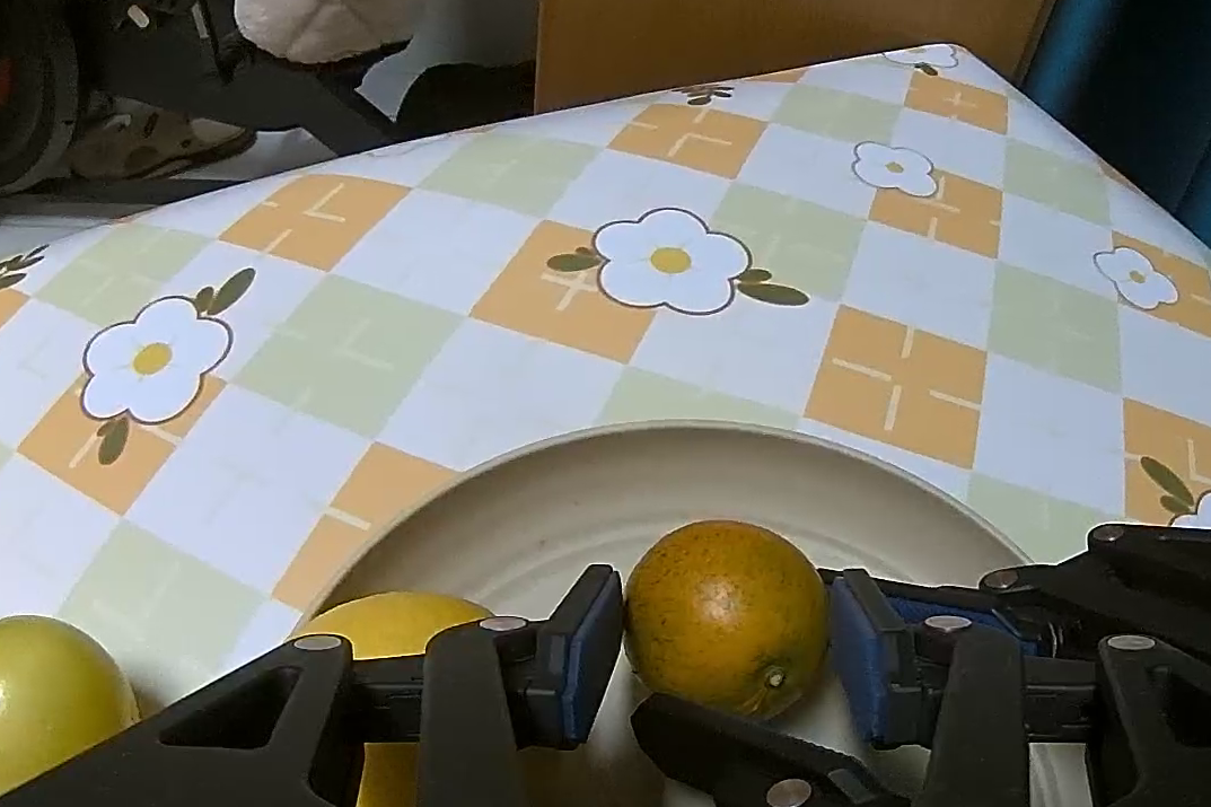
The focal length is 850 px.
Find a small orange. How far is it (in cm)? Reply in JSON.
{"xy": [726, 604], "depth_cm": 14.7}
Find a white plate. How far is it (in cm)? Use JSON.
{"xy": [506, 538], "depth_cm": 19.2}
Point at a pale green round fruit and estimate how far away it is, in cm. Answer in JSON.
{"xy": [42, 691], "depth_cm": 12.0}
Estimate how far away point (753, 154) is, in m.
0.342
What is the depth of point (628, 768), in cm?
17.0
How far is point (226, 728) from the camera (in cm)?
7.4
